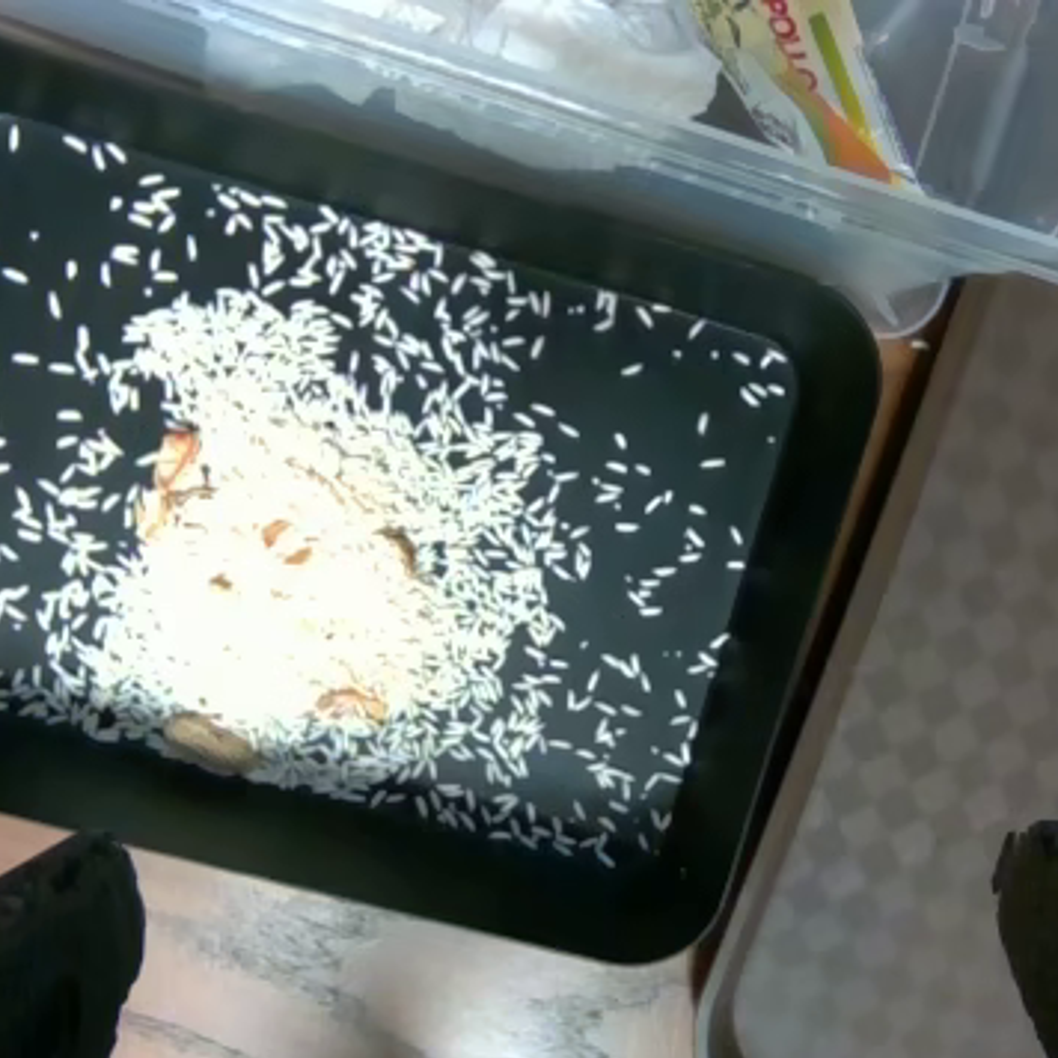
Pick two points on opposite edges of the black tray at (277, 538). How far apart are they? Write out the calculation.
Physical span ≈ 19.6 cm
Opposite edges: (198, 856), (374, 153)
Apparent span = √((374 − 198)² + (856 − 153)²) = 725 px
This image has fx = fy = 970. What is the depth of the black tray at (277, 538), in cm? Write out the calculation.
Depth = focal length × physical span ÷ apparent span = 970 × 19.6 ÷ 725 = 26.2 cm
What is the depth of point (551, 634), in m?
0.289
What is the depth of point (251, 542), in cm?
28.2
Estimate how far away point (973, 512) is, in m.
0.291
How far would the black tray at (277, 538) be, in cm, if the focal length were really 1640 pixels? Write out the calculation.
Depth = focal length × physical span ÷ apparent span = 1640 × 19.6 ÷ 725 = 44.3 cm
